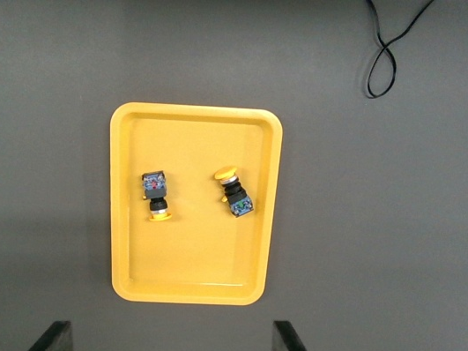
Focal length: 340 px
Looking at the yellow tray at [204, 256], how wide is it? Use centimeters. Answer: 26.2
